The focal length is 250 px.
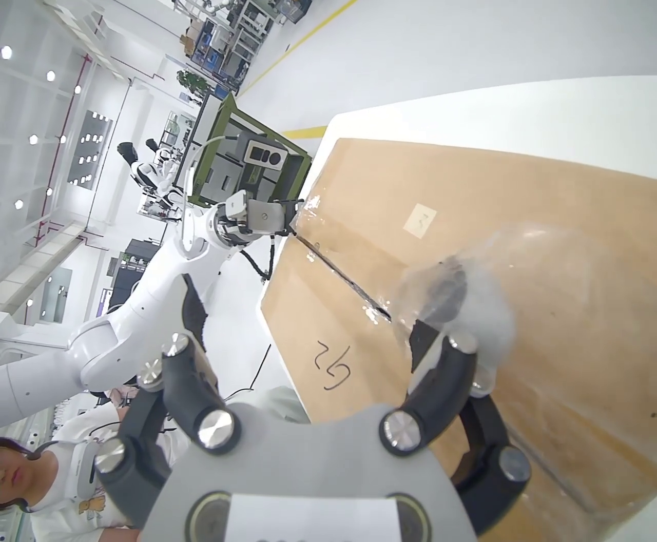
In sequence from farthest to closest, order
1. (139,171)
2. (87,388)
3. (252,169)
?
(139,171), (252,169), (87,388)

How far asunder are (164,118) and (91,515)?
6.925m

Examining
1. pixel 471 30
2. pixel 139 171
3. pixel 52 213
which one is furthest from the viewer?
pixel 52 213

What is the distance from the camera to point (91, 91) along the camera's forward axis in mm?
4941

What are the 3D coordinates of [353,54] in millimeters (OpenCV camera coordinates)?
(315, -1806, 2001)

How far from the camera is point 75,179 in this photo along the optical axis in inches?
206.35

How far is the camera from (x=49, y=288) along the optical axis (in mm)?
4761

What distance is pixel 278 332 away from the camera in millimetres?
282

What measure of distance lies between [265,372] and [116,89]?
7.043 metres

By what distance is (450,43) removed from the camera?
1233 mm

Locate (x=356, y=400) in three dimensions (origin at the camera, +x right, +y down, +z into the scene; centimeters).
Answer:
(2.8, 9.9, 17.7)

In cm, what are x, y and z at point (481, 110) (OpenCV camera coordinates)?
(21.9, -20.7, 30.7)

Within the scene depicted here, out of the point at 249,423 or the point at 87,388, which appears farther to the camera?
the point at 87,388

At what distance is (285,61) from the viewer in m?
3.329

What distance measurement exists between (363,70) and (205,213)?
7.024ft

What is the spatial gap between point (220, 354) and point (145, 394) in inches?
110.80

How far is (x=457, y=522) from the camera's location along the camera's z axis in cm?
4.2

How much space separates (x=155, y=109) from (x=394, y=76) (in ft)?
20.127

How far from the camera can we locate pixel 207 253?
15.63 inches

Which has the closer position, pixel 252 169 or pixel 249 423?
pixel 249 423

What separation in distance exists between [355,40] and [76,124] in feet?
21.146

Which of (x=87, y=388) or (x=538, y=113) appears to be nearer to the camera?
(x=538, y=113)

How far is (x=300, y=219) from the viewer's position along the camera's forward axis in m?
0.303
